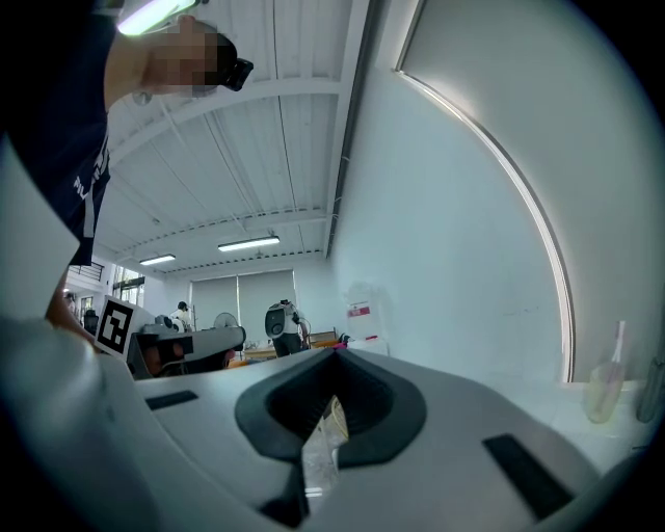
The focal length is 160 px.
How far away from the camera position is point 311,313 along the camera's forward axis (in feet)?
13.914

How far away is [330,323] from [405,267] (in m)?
3.714

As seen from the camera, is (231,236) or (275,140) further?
(231,236)

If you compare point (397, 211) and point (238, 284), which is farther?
point (238, 284)

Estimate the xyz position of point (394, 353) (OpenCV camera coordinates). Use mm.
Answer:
(448, 648, 1056)

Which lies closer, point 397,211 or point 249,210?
point 397,211

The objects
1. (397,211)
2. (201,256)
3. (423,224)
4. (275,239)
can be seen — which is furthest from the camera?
(201,256)

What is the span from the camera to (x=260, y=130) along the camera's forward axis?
1270 millimetres

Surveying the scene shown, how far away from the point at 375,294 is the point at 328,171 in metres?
1.801

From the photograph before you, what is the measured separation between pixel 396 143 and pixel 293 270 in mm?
4081

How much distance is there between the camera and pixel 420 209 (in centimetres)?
67.8

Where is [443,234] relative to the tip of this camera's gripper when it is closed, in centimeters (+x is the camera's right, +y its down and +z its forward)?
(45.0, -19.1, 45.4)

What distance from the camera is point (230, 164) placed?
5.077ft

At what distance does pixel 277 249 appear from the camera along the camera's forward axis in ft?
13.478

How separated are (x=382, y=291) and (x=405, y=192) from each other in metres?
0.742

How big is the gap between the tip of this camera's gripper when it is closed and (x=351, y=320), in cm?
125.1

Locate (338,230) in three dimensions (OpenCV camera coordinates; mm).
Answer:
(64, -706, 2878)

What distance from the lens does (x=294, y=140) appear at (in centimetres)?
149.1

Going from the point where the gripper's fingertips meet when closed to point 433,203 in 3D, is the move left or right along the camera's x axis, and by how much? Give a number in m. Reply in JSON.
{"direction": "right", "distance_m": 0.435}

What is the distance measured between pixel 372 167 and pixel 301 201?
167.9 centimetres

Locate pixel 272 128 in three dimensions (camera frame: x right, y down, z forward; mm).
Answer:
(-664, -1498, 1287)

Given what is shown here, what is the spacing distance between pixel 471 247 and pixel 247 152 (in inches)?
88.27

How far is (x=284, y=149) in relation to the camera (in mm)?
1567

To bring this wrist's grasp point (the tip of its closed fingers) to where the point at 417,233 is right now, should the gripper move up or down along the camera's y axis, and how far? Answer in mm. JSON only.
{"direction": "up", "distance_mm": 229}

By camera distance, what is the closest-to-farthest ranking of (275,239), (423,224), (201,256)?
(423,224), (275,239), (201,256)

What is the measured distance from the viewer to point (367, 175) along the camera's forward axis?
125.3 centimetres

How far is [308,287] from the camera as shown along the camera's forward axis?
4.379m
